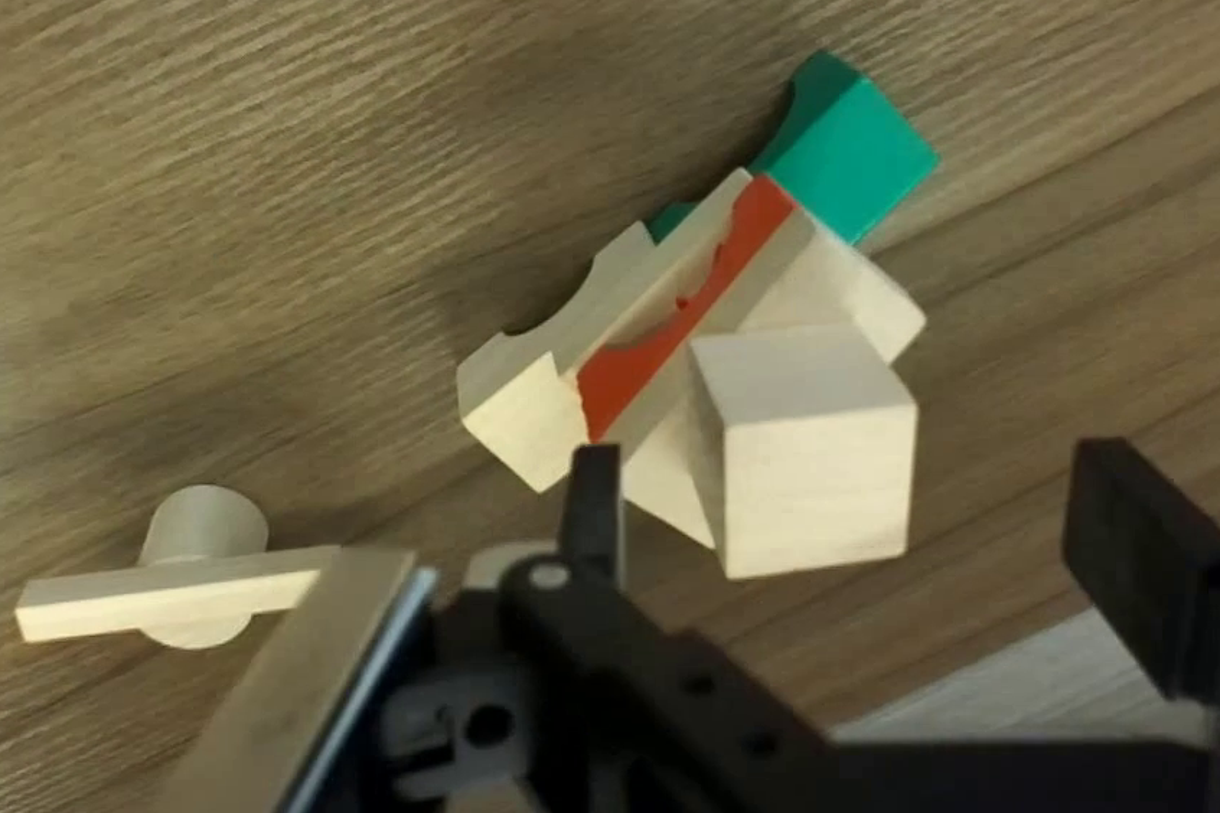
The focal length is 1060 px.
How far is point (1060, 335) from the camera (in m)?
0.313
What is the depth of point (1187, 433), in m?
0.341
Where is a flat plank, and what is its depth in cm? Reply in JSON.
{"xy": [173, 596], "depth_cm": 23.8}
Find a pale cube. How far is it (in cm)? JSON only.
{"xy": [819, 489], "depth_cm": 16.7}
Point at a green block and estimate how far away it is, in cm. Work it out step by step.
Pixel: (860, 153)
Endpoints: (789, 110), (906, 196)
Size in pixels = sqrt((906 - 789)^2 + (196 - 110)^2) = 145 px
True size ≈ 3.4 cm
Depth = focal length * true size / size in pixels = 1060 * 3.4 / 145 = 24.9 cm
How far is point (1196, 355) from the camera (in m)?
0.327
